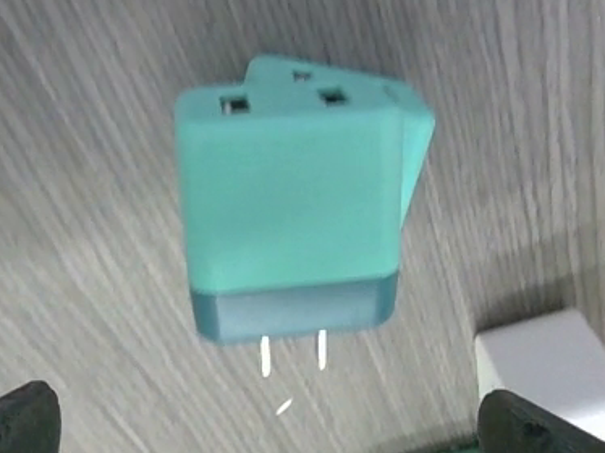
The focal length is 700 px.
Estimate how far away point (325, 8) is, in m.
0.156
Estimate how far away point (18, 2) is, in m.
0.147
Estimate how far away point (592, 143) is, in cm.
18.6
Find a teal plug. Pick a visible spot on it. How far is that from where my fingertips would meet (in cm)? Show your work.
Where the fingertips would meet: pixel (266, 396), depth ≈ 14.9 cm
Teal plug: pixel (291, 211), depth ≈ 12.6 cm
Ahead = object depth - fingertip depth = 12.6 - 14.9 = -2.3 cm
Right of the fingertips ≈ 0.5 cm
Down from the fingertips ≈ -3.6 cm
Straight-line distance = √(ahead² + right² + down²) = √((-2.3)² + 0.5² + (-3.6)²) = 4.3 cm
